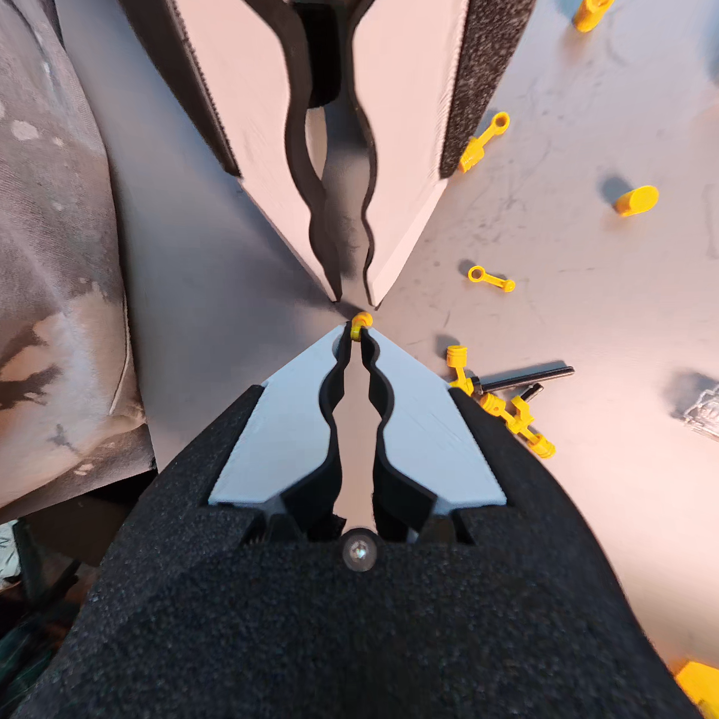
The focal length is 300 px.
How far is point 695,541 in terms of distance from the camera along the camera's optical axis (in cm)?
16.5

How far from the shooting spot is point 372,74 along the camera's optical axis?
0.072 meters

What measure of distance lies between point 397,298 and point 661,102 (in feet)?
0.422

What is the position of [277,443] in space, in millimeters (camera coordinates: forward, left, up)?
(77, 21, -21)

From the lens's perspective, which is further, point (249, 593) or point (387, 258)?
point (387, 258)

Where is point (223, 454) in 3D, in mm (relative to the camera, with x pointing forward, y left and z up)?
(74, 33, -23)

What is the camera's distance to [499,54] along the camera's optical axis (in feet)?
0.220

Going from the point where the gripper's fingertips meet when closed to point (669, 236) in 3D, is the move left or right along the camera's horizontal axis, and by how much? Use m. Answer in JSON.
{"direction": "right", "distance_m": 0.135}

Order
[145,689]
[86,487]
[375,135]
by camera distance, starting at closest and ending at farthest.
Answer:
[145,689]
[375,135]
[86,487]

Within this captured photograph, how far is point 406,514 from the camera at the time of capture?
72mm

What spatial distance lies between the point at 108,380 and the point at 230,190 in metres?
0.130

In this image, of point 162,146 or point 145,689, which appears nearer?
point 145,689

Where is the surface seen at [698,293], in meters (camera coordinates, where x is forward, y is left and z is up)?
(0.135, -0.152, 0.030)

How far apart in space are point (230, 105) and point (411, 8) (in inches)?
1.99

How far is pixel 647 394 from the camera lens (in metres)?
0.150

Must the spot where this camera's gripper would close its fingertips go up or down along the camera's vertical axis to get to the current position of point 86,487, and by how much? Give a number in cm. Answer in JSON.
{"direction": "down", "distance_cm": 11.8}

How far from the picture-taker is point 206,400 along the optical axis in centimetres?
20.0

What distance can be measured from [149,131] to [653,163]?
23.9 cm

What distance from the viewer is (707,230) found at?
0.421 feet

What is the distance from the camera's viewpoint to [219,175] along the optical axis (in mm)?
159

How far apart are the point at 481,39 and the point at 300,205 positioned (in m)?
0.061

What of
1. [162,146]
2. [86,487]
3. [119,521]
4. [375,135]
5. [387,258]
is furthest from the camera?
[119,521]

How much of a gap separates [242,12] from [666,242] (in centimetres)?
17.5

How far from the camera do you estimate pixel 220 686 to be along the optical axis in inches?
1.52

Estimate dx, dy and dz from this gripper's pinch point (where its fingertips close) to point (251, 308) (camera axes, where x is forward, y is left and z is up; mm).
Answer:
(24, 63, 16)

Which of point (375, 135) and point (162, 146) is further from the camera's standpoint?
point (162, 146)

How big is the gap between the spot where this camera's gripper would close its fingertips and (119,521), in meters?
0.333
